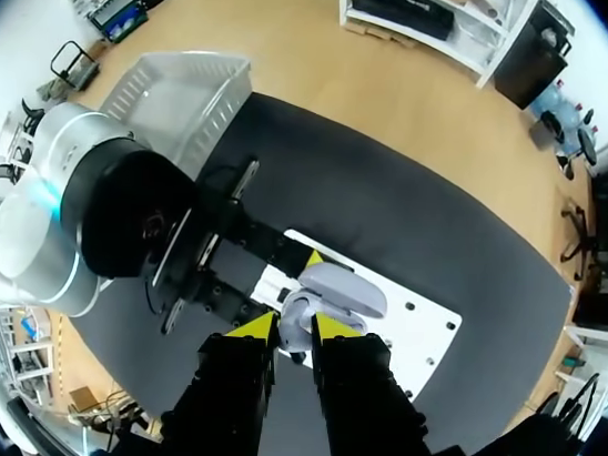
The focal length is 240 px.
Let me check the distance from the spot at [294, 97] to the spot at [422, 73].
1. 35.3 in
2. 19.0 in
1

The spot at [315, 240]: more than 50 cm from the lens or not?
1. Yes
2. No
2

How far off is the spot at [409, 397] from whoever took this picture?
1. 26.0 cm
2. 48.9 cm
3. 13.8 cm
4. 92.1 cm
1

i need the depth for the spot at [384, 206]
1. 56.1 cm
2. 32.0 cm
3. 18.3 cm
2

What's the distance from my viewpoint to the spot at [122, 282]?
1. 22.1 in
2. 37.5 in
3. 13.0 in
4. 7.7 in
3

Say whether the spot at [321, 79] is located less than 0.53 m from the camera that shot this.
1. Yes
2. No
2

